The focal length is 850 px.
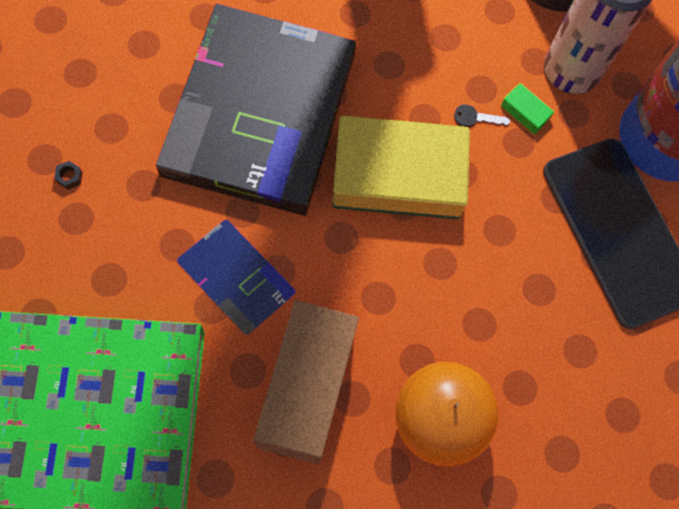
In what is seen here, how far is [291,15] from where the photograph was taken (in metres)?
0.77

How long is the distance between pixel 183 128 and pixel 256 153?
0.06 m

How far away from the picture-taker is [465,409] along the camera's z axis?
1.951 feet

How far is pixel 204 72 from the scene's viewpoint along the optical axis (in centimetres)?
72.0

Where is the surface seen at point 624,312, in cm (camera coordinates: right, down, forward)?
(23.2, 4.7, 68.7)

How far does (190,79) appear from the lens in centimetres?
71.7

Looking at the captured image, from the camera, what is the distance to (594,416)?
26.27 inches

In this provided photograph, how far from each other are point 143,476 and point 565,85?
477 millimetres

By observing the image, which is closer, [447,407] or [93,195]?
[447,407]

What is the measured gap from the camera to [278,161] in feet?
2.29

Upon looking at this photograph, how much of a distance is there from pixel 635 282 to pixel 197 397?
36.6 cm

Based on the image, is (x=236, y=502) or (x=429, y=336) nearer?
(x=236, y=502)

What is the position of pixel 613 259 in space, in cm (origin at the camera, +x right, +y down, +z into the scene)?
(22.8, 0.4, 70.2)

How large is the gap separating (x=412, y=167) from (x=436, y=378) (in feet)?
0.59

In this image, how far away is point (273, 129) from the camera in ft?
2.32

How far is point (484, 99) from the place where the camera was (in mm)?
753
